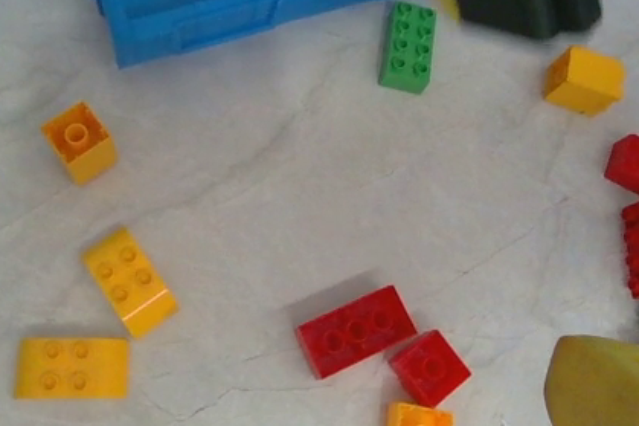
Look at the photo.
Question: Reading the photo right to left like a line of Arabic text, do you come to the yellow lego at pixel <128, 280> after or before the photo's centre?
Answer: after

Question: To tow the yellow lego at pixel <128, 280> further from the centre of the photo, which side of it should the rope be tied to, left or right?
Answer: left

